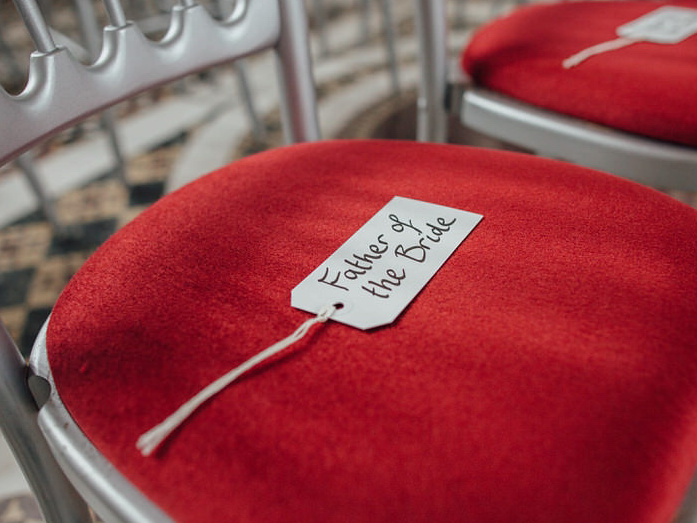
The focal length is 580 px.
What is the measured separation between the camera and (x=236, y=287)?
35cm

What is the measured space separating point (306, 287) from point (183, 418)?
0.33 feet

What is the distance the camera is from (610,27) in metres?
0.63

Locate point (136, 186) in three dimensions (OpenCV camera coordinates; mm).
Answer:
(-500, -177, 1431)

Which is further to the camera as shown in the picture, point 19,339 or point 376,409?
point 19,339

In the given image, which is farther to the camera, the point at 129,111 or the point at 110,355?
the point at 129,111

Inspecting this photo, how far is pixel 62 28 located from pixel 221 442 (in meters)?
2.94

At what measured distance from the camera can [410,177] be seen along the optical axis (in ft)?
1.45

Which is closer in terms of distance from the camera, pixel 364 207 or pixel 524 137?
pixel 364 207

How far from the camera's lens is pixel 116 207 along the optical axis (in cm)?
135

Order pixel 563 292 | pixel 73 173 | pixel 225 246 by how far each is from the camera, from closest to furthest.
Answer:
pixel 563 292 < pixel 225 246 < pixel 73 173

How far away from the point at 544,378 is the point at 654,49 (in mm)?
449

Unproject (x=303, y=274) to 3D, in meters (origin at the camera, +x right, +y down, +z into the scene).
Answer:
(-0.03, 0.01, 0.35)

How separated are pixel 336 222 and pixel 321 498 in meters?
0.21

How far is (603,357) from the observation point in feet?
0.89

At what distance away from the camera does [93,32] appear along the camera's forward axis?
1220 mm

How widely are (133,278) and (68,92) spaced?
0.46 feet

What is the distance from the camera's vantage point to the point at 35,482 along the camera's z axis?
0.38 metres

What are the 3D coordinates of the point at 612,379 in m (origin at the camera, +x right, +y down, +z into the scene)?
(0.12, 0.05, 0.26)

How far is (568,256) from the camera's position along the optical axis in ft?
1.11

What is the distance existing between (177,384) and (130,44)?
0.90 ft

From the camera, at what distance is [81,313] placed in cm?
35

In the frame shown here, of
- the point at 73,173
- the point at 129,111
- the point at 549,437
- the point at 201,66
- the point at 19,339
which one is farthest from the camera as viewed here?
the point at 129,111
